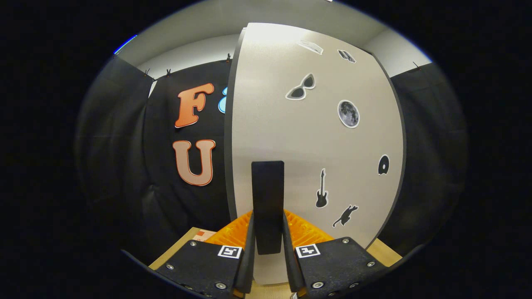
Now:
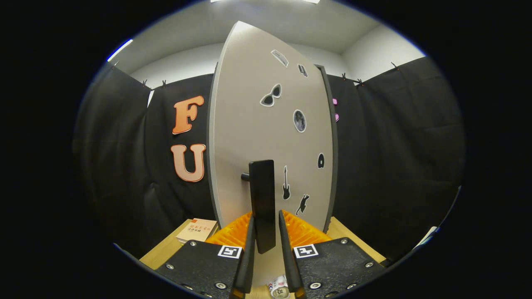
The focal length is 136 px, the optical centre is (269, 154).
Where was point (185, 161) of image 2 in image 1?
[189, 161]
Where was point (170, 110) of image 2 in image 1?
[173, 100]
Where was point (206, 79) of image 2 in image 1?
[217, 66]
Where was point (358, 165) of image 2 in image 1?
hidden
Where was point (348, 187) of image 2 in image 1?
hidden
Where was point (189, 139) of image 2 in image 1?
[195, 134]
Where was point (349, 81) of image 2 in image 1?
hidden
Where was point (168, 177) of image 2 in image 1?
[169, 178]
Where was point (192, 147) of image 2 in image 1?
[198, 143]
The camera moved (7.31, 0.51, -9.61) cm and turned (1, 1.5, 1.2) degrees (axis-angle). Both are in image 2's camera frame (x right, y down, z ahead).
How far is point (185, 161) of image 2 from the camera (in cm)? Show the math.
Match in image 1: (189, 161)
Lens distortion: too large to triangulate
Depth ~ 75.7 cm
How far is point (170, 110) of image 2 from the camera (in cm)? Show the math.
Match in image 1: (173, 100)
Lens distortion: too large to triangulate
Depth ~ 74.8 cm
